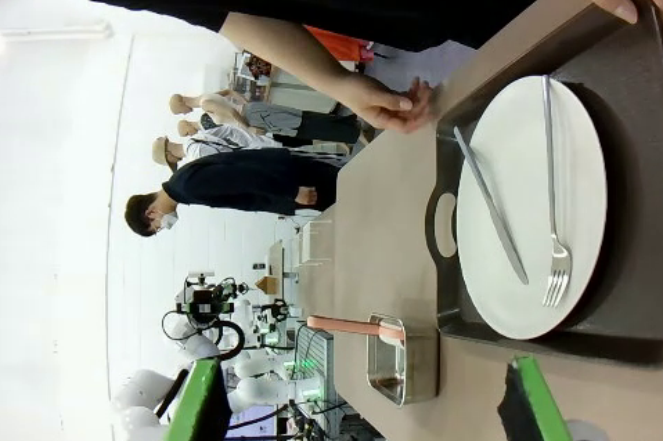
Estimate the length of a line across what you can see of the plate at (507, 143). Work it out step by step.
Actual span ≈ 24.3 cm
Opposite edges: (519, 339), (542, 90)
Apparent span = √((542 − 519)² + (339 − 90)²) = 250 px
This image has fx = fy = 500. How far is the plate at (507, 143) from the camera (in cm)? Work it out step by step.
Depth = focal length × actual span ÷ apparent span = 500 × 24.3 ÷ 250 = 48.6 cm
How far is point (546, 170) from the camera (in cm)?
45.4
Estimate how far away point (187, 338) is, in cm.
128.0
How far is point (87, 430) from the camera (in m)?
3.957
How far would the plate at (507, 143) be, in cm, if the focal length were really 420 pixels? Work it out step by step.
Depth = focal length × actual span ÷ apparent span = 420 × 24.3 ÷ 250 = 40.8 cm
